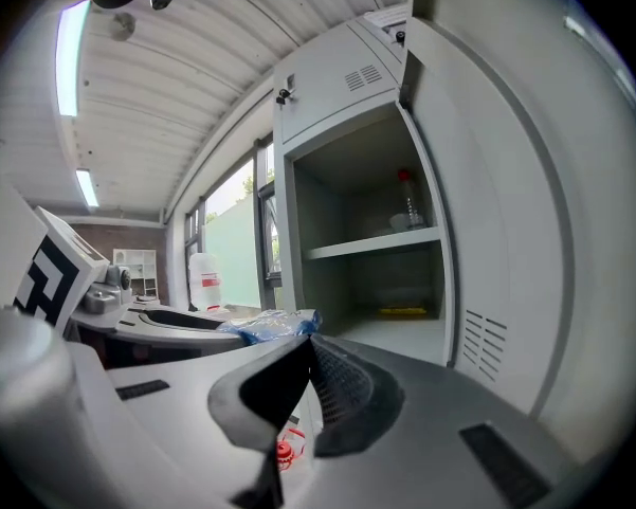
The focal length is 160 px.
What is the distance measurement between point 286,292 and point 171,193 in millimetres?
3741

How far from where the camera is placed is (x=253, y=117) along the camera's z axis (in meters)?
1.18

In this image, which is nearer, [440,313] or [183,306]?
[440,313]

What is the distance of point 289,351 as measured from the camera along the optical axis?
7.7 centimetres

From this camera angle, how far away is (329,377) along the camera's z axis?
7.5 cm

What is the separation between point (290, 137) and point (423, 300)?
2.065 feet

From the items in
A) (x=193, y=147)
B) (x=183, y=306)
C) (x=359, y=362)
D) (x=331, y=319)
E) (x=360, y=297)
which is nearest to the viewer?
(x=359, y=362)

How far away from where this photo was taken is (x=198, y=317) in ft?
0.44

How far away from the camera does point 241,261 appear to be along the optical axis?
1640mm

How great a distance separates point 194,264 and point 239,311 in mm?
852

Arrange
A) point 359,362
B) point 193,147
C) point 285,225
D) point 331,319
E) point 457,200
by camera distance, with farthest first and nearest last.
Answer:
point 193,147 → point 331,319 → point 285,225 → point 457,200 → point 359,362

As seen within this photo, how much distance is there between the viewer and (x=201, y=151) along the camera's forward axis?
5.028ft

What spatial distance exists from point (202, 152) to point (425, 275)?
2.50 meters

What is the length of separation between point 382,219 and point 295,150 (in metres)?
0.40

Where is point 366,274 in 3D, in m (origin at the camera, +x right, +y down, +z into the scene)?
(0.191, 0.079, 0.610)

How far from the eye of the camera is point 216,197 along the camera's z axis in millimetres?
2088

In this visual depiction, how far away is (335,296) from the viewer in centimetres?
48.6

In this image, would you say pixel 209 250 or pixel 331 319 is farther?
pixel 209 250

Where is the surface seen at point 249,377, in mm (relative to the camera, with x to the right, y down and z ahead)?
(-26, 48, 50)

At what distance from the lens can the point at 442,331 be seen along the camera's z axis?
0.907ft

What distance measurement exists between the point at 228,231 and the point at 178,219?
1.96 metres

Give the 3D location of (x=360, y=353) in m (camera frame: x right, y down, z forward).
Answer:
(0.021, 0.050, 0.071)
